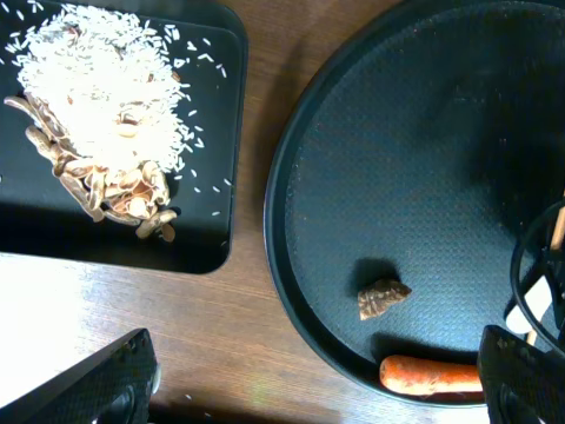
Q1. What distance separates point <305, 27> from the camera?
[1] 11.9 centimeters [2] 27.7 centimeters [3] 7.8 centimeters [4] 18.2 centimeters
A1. 2

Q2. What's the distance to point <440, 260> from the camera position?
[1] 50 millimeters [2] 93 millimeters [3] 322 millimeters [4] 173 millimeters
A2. 3

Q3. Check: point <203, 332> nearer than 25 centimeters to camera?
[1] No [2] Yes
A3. 1

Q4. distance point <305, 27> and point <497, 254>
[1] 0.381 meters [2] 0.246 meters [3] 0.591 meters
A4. 2

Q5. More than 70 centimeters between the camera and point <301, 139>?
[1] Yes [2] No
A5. 2

